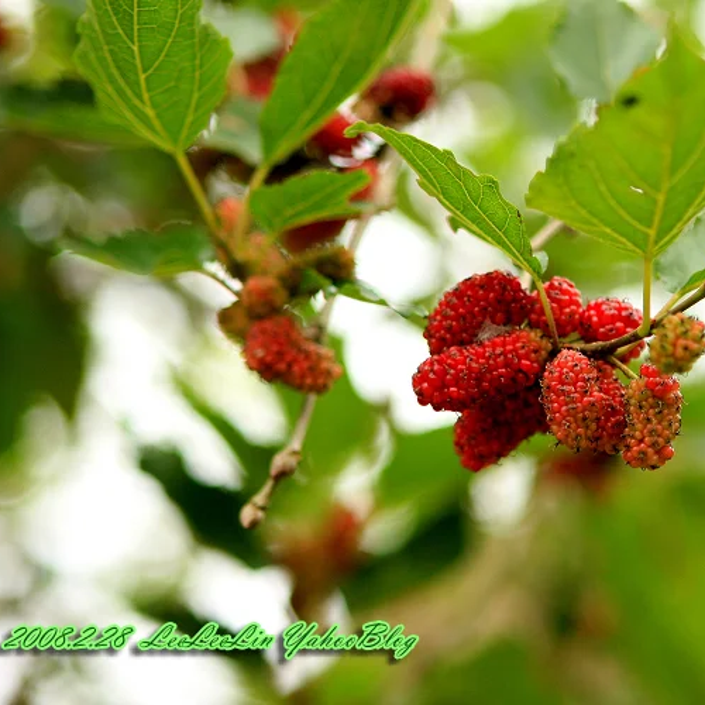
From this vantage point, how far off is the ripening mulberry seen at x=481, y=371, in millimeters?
The ripening mulberry seen at x=481, y=371 sits about 246mm away.
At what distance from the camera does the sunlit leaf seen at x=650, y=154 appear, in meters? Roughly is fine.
I'd say 0.22m.
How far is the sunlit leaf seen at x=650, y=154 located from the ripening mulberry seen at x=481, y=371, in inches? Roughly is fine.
I get 2in.
